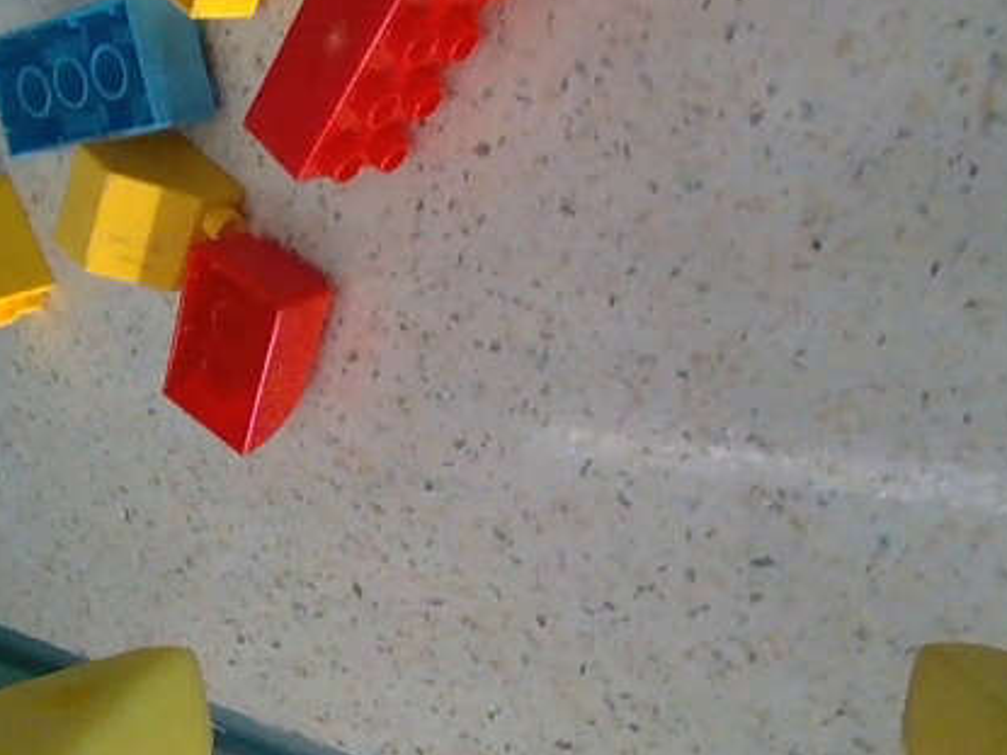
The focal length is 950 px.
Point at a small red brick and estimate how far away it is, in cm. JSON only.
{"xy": [246, 341], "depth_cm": 23.7}
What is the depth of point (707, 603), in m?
0.219
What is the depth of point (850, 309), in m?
0.184
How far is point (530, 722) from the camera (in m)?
0.258
